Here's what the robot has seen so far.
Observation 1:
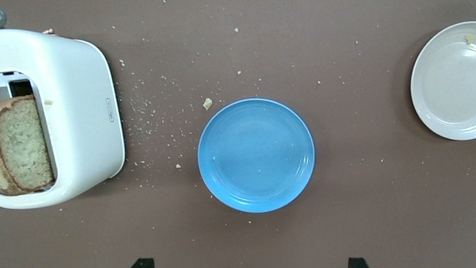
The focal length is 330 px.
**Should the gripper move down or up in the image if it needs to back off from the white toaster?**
down

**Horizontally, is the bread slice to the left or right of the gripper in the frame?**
left

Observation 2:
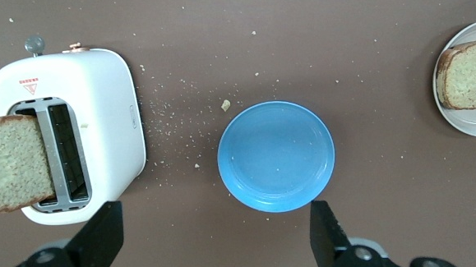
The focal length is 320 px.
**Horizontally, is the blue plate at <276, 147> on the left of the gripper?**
nope

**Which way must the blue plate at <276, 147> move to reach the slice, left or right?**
left

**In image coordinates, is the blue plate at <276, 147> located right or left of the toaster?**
right

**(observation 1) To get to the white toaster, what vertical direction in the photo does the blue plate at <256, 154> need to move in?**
up

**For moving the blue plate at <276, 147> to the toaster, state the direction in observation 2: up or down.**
up

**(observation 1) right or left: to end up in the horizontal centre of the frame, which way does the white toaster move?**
right

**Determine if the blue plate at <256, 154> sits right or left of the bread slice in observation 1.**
right

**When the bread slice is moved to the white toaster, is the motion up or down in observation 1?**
up

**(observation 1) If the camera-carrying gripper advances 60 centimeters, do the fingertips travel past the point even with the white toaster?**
yep

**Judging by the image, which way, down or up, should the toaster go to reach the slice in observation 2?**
down

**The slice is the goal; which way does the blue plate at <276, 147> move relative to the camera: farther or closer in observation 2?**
closer

